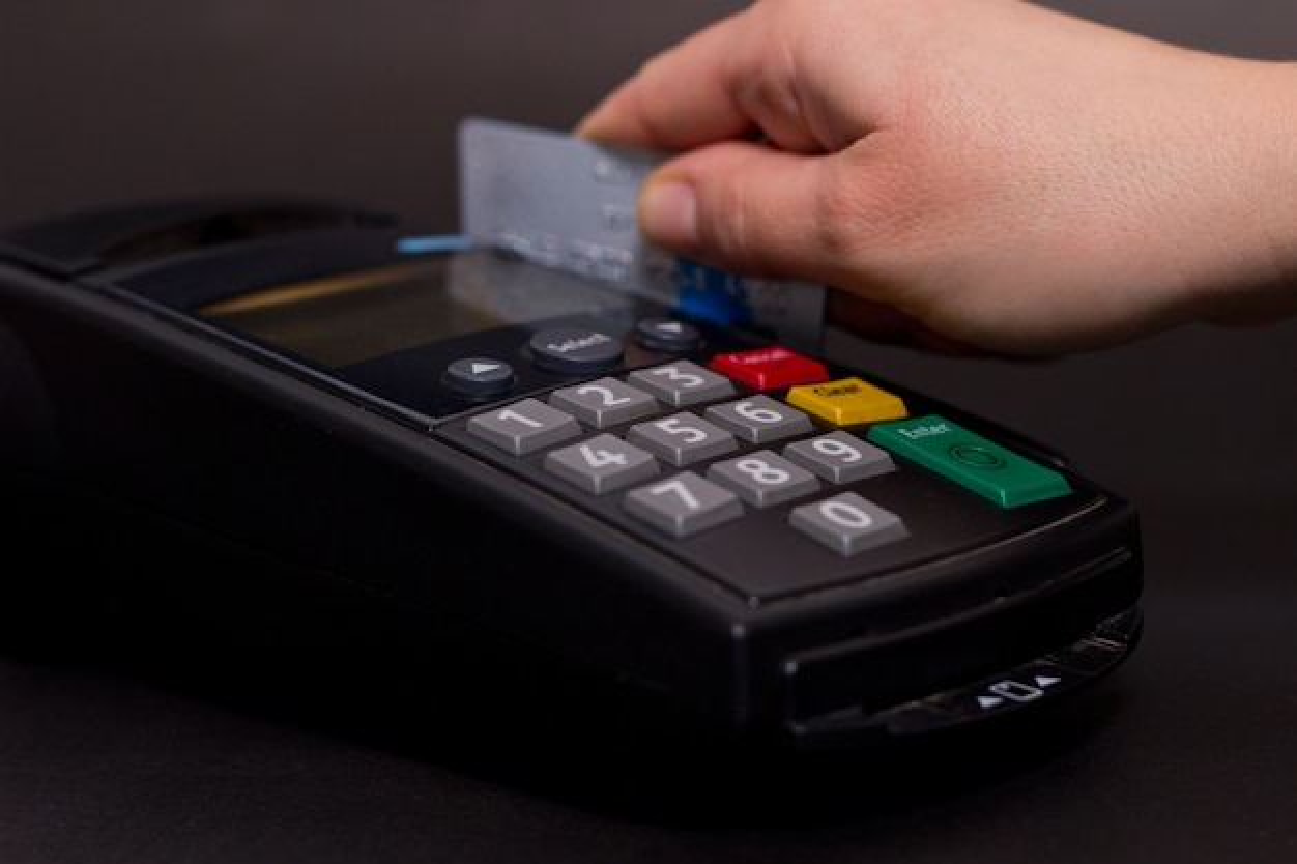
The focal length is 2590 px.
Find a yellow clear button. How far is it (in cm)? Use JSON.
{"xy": [846, 402], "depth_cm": 42.6}
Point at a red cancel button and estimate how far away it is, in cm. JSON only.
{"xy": [769, 367], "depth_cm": 43.9}
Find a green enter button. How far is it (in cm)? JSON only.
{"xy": [970, 461], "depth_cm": 41.0}
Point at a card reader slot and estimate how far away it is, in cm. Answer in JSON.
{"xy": [956, 649], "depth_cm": 37.5}
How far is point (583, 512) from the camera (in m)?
0.383
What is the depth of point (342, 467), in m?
0.404
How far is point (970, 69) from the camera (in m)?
0.446
